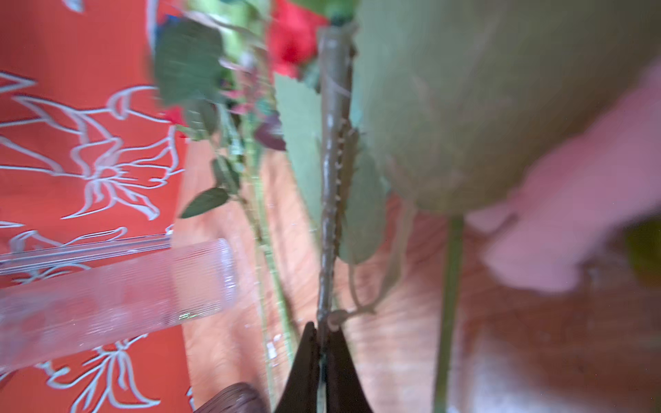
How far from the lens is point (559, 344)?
0.223ft

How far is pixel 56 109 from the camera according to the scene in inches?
13.47

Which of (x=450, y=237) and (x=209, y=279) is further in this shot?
(x=209, y=279)

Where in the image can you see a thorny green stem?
(331,200)

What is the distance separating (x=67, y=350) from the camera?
0.673 feet

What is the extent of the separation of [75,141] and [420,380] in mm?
573

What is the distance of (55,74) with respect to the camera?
0.31 metres

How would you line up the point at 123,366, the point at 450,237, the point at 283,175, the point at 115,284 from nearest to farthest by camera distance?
the point at 450,237 < the point at 283,175 < the point at 115,284 < the point at 123,366

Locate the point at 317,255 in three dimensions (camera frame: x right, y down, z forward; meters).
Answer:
(-0.004, 0.035, 0.155)

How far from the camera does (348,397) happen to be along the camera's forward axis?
5.9 cm

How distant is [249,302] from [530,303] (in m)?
0.24

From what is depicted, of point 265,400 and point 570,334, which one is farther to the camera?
point 265,400

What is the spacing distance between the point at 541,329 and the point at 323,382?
7.0 cm

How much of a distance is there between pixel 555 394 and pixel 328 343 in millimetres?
69

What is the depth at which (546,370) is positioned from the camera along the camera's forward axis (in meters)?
0.07

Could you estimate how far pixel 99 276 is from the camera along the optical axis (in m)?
0.22

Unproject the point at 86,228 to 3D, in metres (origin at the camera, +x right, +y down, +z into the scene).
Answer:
(-0.596, 0.069, 0.583)

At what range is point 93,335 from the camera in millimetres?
210
